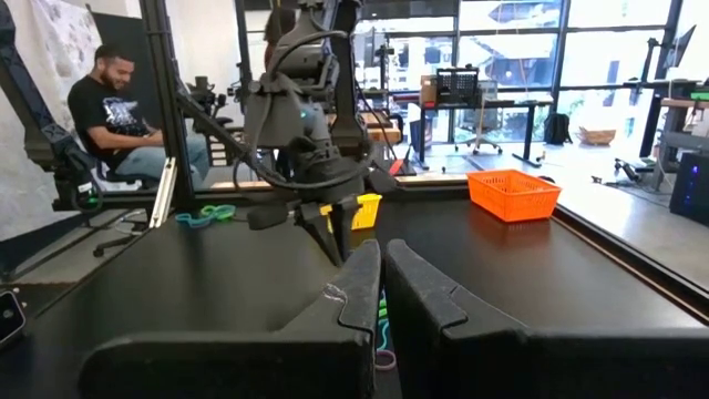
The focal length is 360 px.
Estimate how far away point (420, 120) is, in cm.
352.9
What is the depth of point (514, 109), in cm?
370.8
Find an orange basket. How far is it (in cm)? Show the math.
Position in the image: (515, 195)
Edges: (470, 195), (557, 195)
Apparent size = 557 - 470 = 87 px
True size ~ 15.6 cm
Depth = focal length * true size / apparent size = 360 * 15.6 / 87 = 64.6 cm
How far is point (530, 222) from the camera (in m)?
0.623
